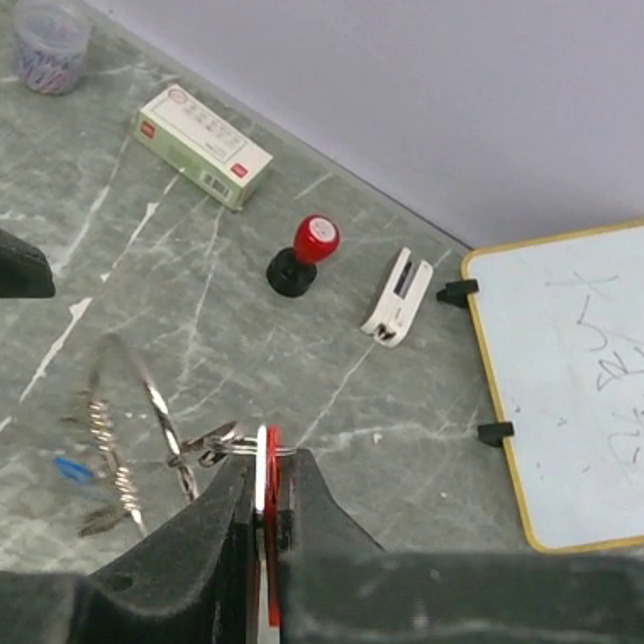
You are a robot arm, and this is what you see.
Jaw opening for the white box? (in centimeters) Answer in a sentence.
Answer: The white box has a width of 6 cm.
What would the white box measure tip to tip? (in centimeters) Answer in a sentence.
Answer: The overall length of the white box works out to 12 cm.
